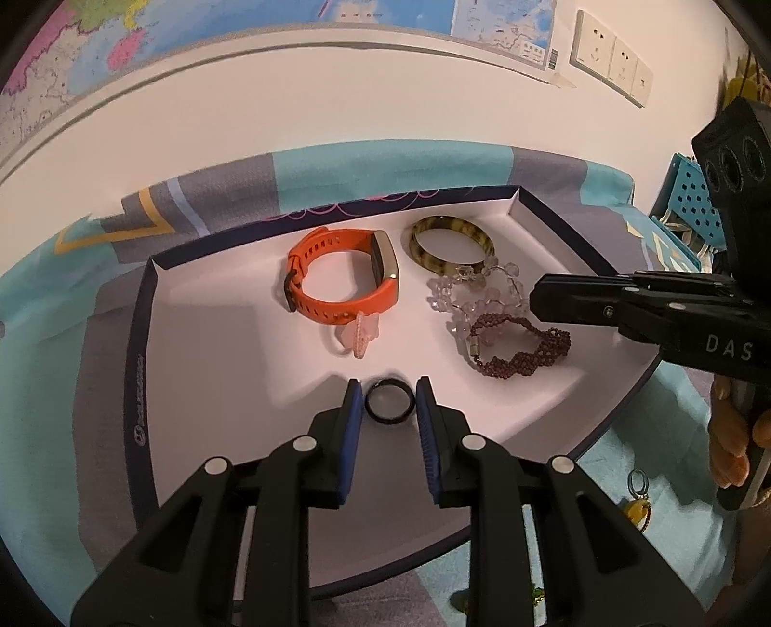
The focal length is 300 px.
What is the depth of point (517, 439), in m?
0.12
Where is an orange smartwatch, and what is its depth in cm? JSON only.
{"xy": [322, 240], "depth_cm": 17.9}
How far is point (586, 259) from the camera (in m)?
0.19
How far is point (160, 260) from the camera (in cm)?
14.4
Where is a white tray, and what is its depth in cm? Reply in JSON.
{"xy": [242, 373], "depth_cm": 13.1}
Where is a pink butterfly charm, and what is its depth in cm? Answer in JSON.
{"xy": [360, 332], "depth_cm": 14.3}
